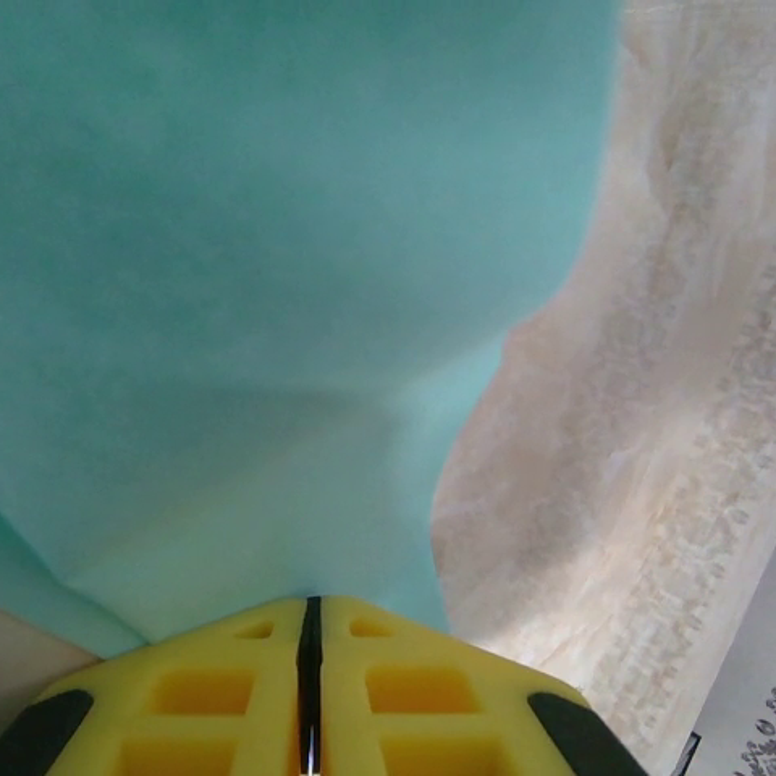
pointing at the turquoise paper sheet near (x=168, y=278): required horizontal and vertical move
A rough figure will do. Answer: 1 inch to the left; 2 inches up.
